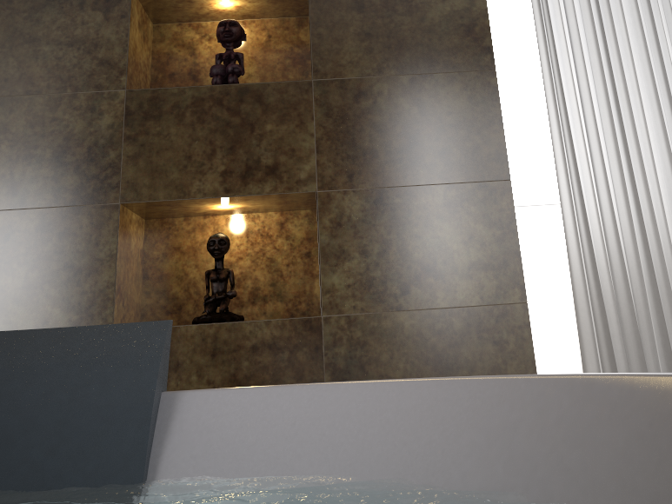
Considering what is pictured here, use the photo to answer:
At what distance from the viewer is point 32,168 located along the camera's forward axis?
91.1 inches

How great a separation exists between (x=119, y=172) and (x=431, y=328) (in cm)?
103

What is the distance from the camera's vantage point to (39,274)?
2.27 metres

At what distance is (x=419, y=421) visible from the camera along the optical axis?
1139 mm

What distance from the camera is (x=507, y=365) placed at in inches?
87.3

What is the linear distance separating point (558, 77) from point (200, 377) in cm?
136

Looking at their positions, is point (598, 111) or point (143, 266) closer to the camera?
point (598, 111)

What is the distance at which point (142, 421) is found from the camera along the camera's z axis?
134 centimetres

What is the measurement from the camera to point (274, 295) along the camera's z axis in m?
2.54

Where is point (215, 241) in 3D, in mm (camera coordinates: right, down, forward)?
(-362, -36, 2333)

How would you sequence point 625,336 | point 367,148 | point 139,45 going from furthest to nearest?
point 139,45, point 367,148, point 625,336

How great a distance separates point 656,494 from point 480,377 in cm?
37

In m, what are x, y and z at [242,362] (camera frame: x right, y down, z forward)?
(-0.26, 0.29, 2.23)

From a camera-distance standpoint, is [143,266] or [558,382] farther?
[143,266]

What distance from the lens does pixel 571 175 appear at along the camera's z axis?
2.22m

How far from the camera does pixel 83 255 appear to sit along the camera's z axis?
2.28 m

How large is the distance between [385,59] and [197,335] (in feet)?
3.26

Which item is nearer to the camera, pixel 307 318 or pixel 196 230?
pixel 307 318

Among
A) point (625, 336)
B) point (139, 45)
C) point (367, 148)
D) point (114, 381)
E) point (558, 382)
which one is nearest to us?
point (558, 382)

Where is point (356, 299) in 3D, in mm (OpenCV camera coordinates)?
(61, 129, 2247)

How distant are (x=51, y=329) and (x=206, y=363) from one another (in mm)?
780

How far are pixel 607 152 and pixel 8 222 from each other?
179 cm

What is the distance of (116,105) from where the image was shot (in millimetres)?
2335
